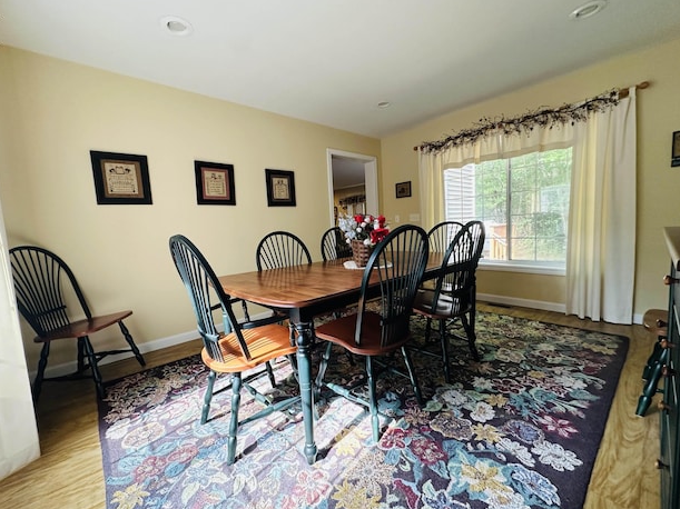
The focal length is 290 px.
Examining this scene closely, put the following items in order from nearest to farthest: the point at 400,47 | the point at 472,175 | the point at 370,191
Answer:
1. the point at 400,47
2. the point at 472,175
3. the point at 370,191

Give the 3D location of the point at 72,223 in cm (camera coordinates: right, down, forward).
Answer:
(-210, -24, 220)

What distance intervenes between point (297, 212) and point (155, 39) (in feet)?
6.84

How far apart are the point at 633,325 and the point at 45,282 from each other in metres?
4.97

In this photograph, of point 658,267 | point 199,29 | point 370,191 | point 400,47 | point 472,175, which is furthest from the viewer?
point 370,191

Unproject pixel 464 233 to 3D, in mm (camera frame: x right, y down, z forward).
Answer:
(804, -135, 1880)

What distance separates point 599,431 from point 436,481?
902mm

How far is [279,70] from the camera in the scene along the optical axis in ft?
8.07

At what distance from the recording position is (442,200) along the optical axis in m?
3.89

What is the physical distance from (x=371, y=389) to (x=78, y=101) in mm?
2995

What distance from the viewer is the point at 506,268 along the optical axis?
352 cm

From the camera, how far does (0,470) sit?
1272 mm

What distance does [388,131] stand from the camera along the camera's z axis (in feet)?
14.1

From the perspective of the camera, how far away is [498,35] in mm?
2136

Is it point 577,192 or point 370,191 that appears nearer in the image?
point 577,192

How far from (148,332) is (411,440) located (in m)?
2.42

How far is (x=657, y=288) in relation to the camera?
263cm

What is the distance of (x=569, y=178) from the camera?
3.03m

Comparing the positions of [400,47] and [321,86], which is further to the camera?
[321,86]

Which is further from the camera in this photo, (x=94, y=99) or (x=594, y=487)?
(x=94, y=99)

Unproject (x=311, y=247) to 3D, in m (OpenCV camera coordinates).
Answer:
(-0.39, -0.10, 3.81)

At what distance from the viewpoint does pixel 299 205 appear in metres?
3.67

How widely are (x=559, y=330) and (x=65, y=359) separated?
4179mm
